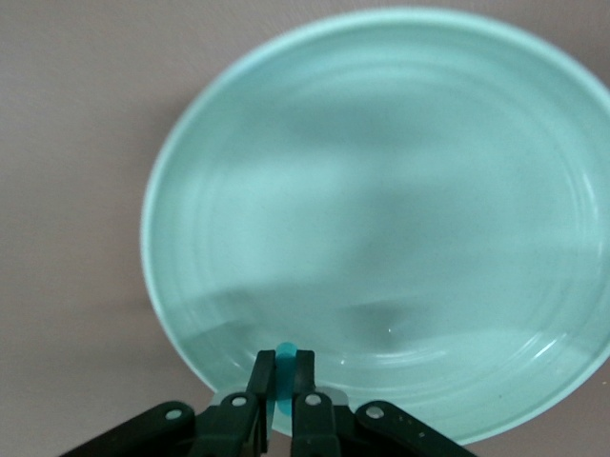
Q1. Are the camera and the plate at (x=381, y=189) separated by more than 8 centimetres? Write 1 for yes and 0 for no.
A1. 1

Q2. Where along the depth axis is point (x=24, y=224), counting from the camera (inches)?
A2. It's roughly 7.0 inches from the lens.

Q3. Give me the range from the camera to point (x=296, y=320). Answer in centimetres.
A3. Maybe 18.3 centimetres.

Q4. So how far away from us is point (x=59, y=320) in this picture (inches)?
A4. Its depth is about 7.9 inches.

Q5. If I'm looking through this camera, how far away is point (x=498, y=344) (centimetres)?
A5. That's 17.5 centimetres.

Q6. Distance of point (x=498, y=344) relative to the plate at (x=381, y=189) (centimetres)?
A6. Roughly 9.6 centimetres in a straight line.

